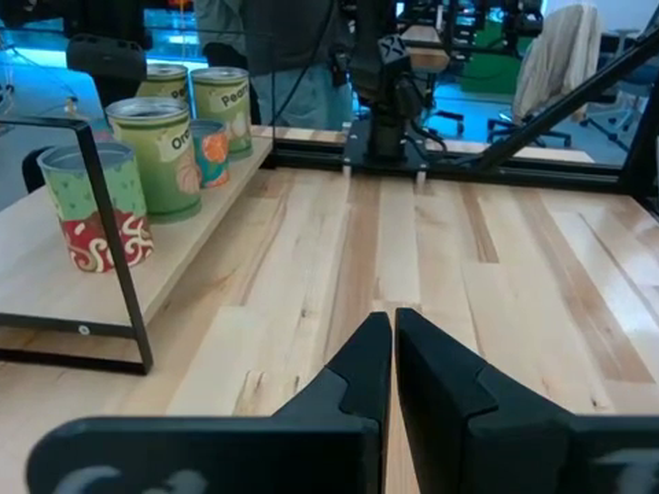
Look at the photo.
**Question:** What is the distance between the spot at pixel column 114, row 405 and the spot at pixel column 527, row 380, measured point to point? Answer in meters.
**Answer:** The distance is about 0.296 m.

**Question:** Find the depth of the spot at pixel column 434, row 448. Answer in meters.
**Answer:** Maybe 0.074 m.

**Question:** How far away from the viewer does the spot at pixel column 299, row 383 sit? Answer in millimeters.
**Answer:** Estimated at 323 mm.

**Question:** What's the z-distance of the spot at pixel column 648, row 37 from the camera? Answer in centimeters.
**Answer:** 52.6 cm.

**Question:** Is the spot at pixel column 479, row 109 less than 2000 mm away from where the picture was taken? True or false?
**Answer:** False

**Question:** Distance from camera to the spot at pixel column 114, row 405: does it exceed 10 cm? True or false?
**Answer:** True

